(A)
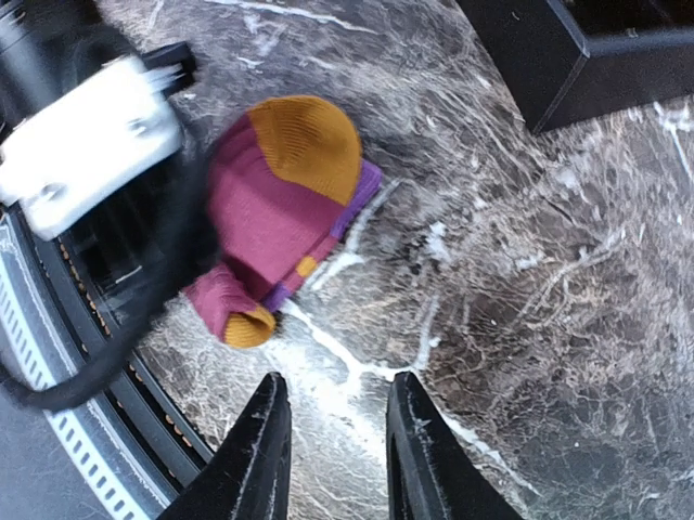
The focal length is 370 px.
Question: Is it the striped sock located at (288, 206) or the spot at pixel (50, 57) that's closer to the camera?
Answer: That would be the spot at pixel (50, 57).

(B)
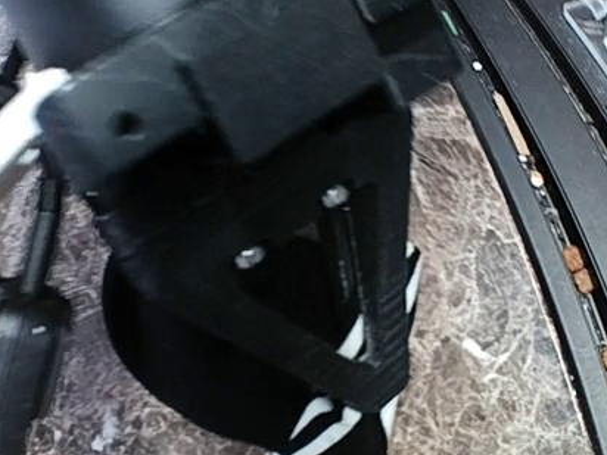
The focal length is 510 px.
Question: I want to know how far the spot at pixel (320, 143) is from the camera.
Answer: Approximately 9.5cm.

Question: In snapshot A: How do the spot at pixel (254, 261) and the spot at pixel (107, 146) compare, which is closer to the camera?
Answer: The spot at pixel (107, 146) is the nearer one.

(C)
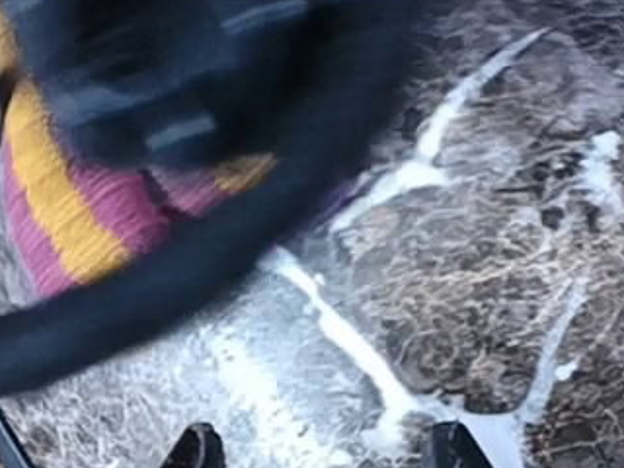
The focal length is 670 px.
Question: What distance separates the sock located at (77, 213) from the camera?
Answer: It's roughly 13.4cm from the lens.

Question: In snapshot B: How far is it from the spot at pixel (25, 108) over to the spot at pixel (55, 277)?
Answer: About 18.0cm apart.

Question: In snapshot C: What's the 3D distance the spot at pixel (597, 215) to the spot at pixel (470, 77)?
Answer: approx 4.5cm

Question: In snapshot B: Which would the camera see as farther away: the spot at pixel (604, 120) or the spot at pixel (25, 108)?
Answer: the spot at pixel (604, 120)

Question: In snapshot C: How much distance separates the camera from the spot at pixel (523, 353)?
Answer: Looks like 14.9cm.

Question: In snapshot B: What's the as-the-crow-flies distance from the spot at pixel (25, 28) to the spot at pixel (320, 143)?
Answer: Close to 5.9cm.

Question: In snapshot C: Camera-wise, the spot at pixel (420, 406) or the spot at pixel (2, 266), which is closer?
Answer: Closer: the spot at pixel (420, 406)

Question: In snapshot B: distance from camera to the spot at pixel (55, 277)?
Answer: It's about 22.6cm away.

